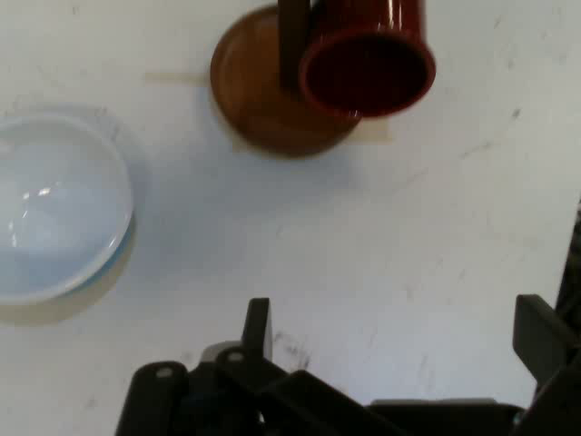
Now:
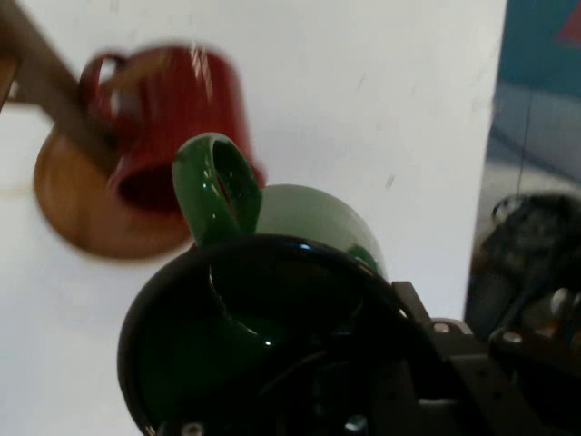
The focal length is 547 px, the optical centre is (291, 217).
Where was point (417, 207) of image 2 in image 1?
[539, 134]
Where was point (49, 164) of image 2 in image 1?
[223, 52]
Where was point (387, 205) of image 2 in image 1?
[511, 129]
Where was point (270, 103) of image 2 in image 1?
hidden
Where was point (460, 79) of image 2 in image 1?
out of view
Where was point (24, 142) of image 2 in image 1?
[192, 40]
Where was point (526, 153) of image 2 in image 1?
out of view
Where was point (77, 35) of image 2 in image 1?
out of view
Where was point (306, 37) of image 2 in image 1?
out of view
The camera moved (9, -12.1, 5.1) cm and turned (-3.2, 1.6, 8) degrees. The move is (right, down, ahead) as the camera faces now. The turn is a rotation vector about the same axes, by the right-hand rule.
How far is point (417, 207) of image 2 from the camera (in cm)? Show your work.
In image 1: (539, 134)
Lens distortion: small
With the camera's turn undone = (539, 134) rotated by (3.2, -1.6, -8) degrees = (508, 71)
Shift in y = 71 - 207 = -136 px
Pixels from centre = 71 - 217 = -146 px
Depth = (focal length × move down - pixels from centre × move ahead) / shift = (547 × (-12.1) - (-146) × 5.1) / (-136) = (-6618.7 - (-744.6)) / (-136) = -5874.1 / (-136) = 43.2 cm
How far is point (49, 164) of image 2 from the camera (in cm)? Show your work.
In image 1: (223, 52)
Lens distortion: small
With the camera's turn undone = (223, 52) rotated by (3.2, -1.6, -8) degrees = (181, 30)
Shift in y = 30 - 164 = -134 px
Pixels from centre = 30 - 217 = -187 px
Depth = (focal length × move down - pixels from centre × move ahead) / shift = (547 × (-12.1) - (-187) × 5.1) / (-134) = (-6618.7 - (-953.7)) / (-134) = -5665 / (-134) = 42.3 cm
